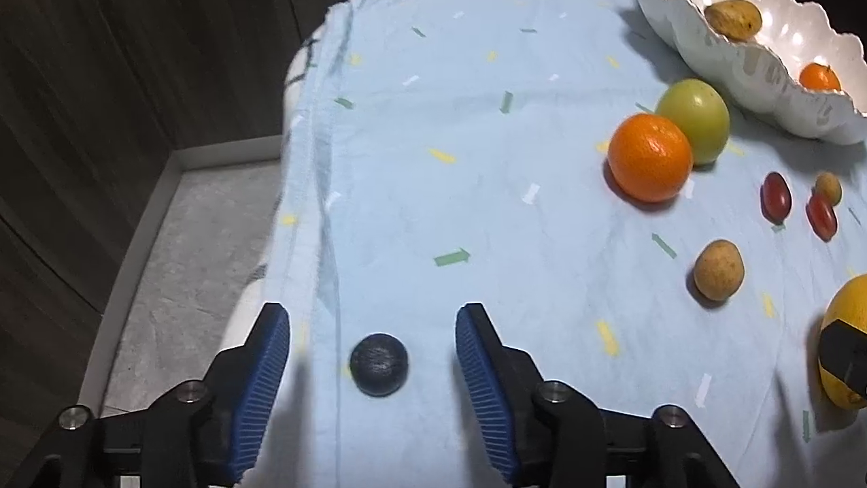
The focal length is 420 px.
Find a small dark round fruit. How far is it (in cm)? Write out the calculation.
Position in the image: (379, 365)
Endpoints: (349, 365), (408, 365)
Span in the image = 408 - 349 = 59 px
Actual span ≈ 2.0 cm
Depth = focal length · actual span / span in the image = 420 · 2.0 / 59 = 14.2 cm
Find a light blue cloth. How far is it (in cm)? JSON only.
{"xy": [513, 166], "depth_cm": 19.8}
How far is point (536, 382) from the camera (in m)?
0.080
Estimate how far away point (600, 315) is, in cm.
14.1
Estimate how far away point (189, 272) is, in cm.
79.7
